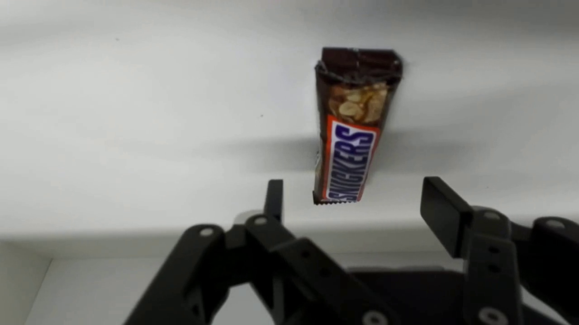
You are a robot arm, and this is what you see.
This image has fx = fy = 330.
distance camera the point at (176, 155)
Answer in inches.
8.1 in

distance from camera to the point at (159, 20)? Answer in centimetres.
12.6 cm

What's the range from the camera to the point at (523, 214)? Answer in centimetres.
27.3 cm

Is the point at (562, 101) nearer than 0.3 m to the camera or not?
yes

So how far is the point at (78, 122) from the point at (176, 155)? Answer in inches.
2.1 in

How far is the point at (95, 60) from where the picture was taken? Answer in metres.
0.144 m

